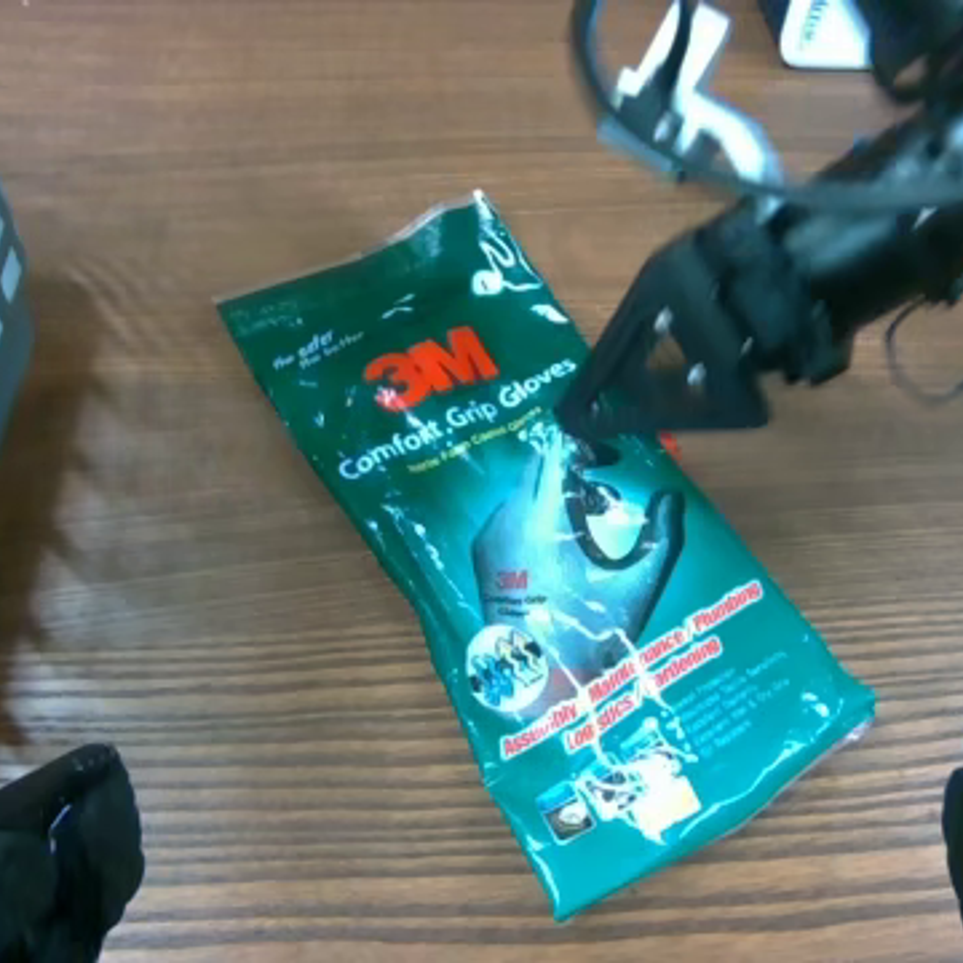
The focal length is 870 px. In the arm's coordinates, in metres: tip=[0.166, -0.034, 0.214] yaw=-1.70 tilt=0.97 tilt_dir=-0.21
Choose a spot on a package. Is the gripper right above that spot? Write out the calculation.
Package: pixel (651, 694)
Where the gripper would land: (471, 911)
Offset right in the picture ≈ 0.060 m
Offset up in the picture ≈ 0.070 m
Picture right, in the arm's axes = (cos(yaw), sin(yaw)) = (cos(-1.70), sin(-1.70)) = (-0.129, -0.992)
Picture up, in the arm's axes = (-sin(yaw), cos(yaw)) = (0.992, -0.129)
Move = offset right × picture right + offset up × picture up = 0.060 × (-0.129, -0.992) + 0.070 × (0.992, -0.129) = (0.062, -0.069) m
Target = tip + move = (0.166, -0.034) + (0.062, -0.069) = (0.228, -0.103) m
Distance to move = √(0.062² + (-0.069)²) = 0.093 m
Lined up (within 0.02 m)? 0.093 ≥ 0.02, so no
